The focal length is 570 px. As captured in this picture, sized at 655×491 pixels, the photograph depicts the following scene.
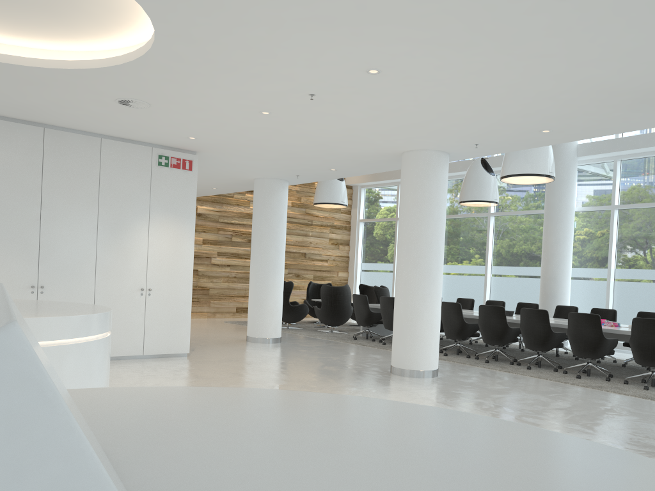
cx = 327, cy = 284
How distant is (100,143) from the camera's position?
7687mm

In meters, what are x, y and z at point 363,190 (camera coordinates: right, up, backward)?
(1.15, 3.05, -18.40)

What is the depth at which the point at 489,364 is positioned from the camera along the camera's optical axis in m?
9.23

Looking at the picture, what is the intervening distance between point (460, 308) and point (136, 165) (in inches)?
225

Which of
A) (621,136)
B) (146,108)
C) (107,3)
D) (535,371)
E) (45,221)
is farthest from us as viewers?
(621,136)

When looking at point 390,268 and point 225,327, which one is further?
point 390,268

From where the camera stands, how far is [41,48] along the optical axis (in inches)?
208

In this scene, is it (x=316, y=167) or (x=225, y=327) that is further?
(x=225, y=327)

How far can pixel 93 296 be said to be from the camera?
7.72 m

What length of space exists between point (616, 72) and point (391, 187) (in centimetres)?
1313

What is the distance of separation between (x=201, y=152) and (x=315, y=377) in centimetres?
386

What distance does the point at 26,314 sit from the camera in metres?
3.58

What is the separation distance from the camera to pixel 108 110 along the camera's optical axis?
6.50m

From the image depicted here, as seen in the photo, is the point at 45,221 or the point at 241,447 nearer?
the point at 241,447

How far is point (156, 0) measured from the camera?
12.3ft

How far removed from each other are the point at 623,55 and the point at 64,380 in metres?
4.61

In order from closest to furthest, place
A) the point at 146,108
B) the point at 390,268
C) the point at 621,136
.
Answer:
the point at 146,108, the point at 621,136, the point at 390,268

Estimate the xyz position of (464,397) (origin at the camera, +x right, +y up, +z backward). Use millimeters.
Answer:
(1582, -1304, -6571)

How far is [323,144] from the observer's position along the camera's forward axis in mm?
7691

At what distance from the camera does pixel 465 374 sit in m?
8.22

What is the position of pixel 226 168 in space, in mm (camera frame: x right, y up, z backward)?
(-1757, 2017, -9831)

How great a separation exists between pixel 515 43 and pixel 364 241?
1427 cm

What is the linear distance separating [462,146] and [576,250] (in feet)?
24.0
